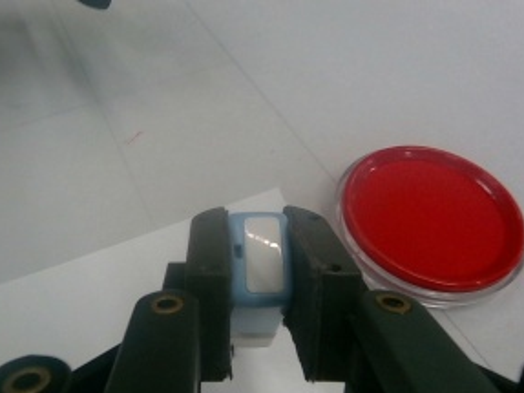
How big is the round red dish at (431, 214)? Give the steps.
Actual size ≈ 7.4 cm
Edges: (344, 221), (523, 221)
Apparent size = 523 − 344 = 179 px
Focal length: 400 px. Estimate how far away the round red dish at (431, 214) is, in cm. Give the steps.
Depth = focal length × actual size / apparent size = 400 × 7.4 / 179 = 16.5 cm
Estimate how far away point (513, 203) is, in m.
0.169
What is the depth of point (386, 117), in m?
0.224
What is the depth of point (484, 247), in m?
0.161
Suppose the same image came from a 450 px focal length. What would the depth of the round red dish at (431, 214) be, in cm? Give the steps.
Depth = focal length × actual size / apparent size = 450 × 7.4 / 179 = 18.6 cm
